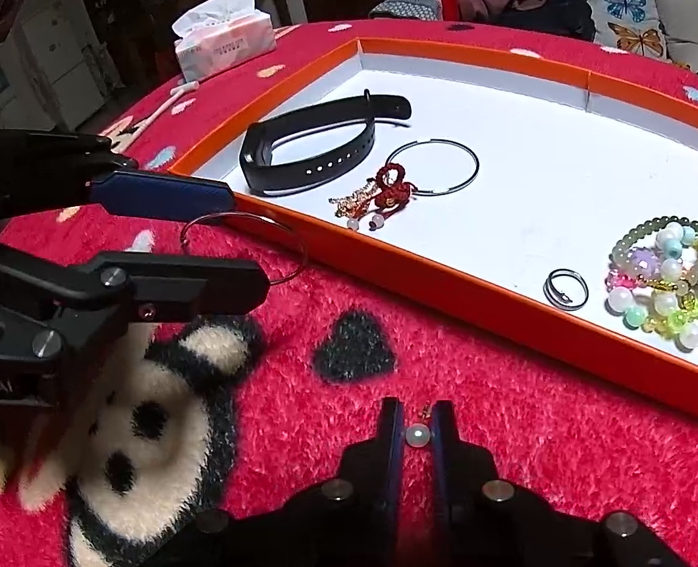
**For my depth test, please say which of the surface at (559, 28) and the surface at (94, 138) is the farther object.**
The surface at (559, 28).

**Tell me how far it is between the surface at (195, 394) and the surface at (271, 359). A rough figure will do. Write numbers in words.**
Thirty-five millimetres.

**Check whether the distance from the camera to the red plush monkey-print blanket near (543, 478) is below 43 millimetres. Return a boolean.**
False

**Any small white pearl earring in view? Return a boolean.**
True

